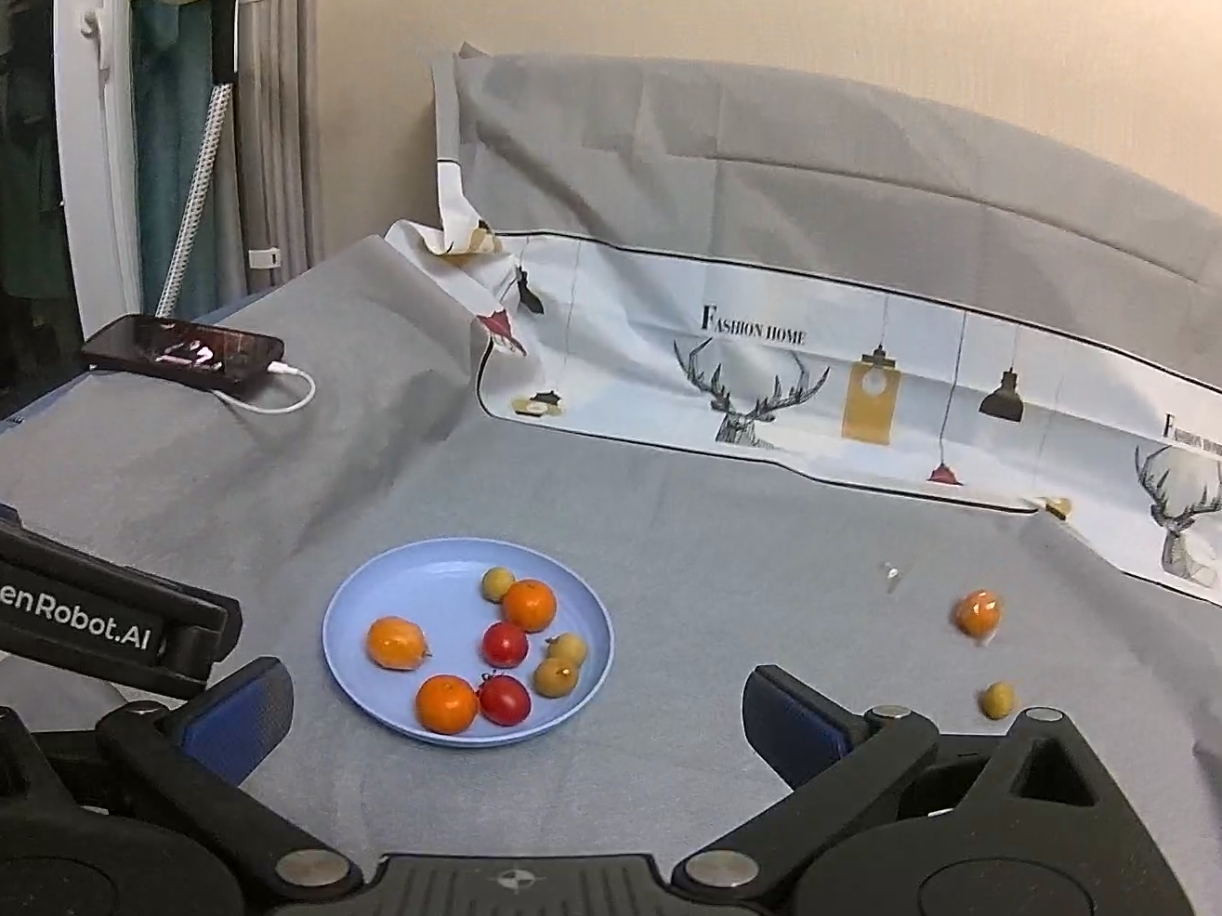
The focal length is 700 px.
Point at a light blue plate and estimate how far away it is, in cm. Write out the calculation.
Pixel: (424, 582)
Edges: (322, 642), (612, 642)
Size in pixels = 612 − 322 = 290 px
Actual size ≈ 19.8 cm
Distance from the camera = focal length × actual size / size in pixels = 700 × 19.8 / 290 = 47.8 cm
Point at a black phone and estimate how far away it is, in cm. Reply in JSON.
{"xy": [202, 356], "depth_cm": 47.5}
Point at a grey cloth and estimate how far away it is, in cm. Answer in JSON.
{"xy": [769, 167], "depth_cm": 69.8}
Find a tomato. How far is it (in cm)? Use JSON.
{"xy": [502, 695], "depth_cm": 42.1}
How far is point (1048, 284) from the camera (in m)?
0.60
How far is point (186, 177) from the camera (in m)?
0.89
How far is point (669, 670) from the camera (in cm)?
48.0
